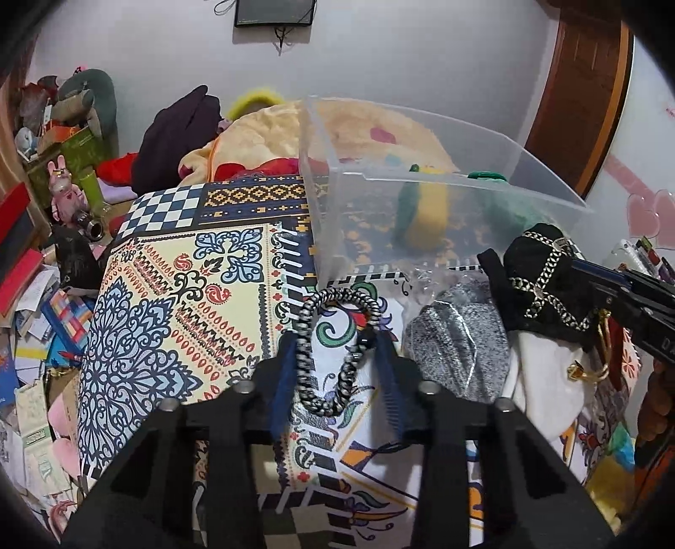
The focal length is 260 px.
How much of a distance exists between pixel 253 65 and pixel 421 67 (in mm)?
1006

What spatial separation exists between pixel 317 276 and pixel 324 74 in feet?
4.93

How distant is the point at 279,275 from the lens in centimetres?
15.7

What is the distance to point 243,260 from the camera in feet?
0.53

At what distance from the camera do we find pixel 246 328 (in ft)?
0.43

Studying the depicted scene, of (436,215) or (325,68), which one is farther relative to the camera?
(325,68)

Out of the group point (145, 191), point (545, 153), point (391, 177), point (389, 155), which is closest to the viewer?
point (391, 177)

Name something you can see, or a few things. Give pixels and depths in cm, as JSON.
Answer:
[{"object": "patterned bed", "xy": [177, 296], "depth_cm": 13.8}]

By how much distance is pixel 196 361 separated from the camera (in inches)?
4.49

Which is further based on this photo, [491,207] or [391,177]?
[491,207]

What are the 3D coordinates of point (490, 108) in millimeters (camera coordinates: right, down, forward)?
(1177, -1264, 1446)

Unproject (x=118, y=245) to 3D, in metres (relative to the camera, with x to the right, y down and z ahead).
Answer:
(-0.185, -0.022, 0.159)

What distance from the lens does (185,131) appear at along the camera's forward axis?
557 mm

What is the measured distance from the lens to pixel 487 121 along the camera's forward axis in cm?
153.7

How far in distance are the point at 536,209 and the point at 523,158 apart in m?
0.15

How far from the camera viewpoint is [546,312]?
0.353ft

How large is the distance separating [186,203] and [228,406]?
196 millimetres

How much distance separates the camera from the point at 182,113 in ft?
1.89
